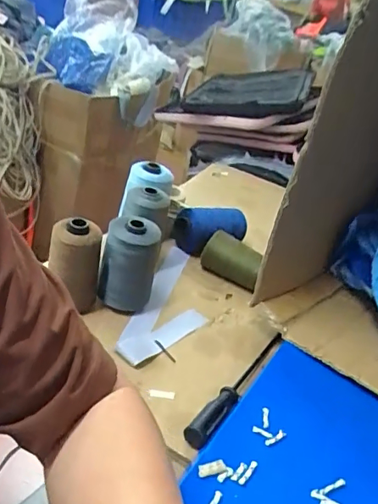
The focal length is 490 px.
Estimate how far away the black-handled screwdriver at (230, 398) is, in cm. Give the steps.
Edge pixels: (281, 339), (188, 445)
Actual size parallel to the image plane ≈ 16.3 cm
Apparent size = √((281 - 188)² + (445 - 339)²) = 141 px
Distance from the camera = focal length × actual size / apparent size = 490 × 16.3 / 141 = 56.6 cm
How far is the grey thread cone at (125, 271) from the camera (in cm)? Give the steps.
Edge pixels: (138, 217), (118, 312)
Actual size parallel to the image plane ≈ 12.3 cm
Apparent size = √((138 - 118)² + (312 - 217)²) = 97 px
Distance from the camera = focal length × actual size / apparent size = 490 × 12.3 / 97 = 62.1 cm
